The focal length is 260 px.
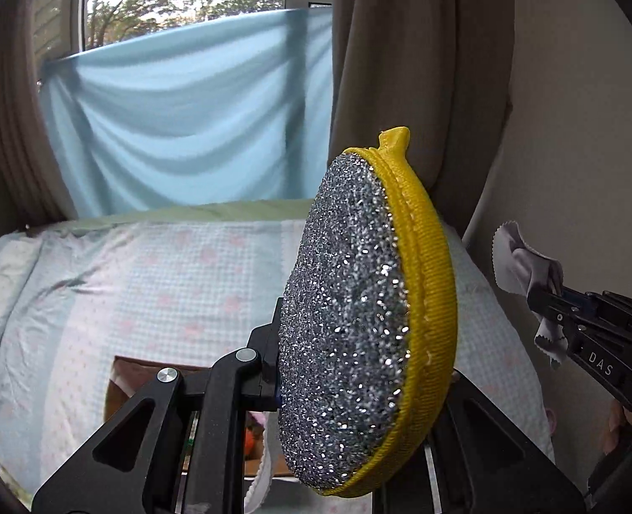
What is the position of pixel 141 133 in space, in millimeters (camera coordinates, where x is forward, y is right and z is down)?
(754, -680, -470)

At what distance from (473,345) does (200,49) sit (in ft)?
3.813

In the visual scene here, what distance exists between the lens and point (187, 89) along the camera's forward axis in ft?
2.244

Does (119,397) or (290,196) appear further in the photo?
(290,196)

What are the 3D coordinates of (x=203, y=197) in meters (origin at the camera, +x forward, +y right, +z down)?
(1.008, -0.479, -0.250)

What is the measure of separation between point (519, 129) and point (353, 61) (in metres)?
0.549

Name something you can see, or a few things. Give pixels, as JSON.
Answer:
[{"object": "open cardboard box", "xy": [140, 379]}]

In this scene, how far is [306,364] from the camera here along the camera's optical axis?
7.1 centimetres

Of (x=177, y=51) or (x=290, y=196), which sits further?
(x=290, y=196)

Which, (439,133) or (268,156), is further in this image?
(268,156)

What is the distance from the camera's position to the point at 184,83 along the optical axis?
664mm

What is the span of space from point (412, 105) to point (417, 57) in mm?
145

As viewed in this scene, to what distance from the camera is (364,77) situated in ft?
1.854

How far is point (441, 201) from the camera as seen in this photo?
33.39 inches

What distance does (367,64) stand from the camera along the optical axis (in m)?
0.536

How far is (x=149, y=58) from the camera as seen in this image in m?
0.560

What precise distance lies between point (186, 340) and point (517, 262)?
557mm

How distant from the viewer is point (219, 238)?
26.64 inches
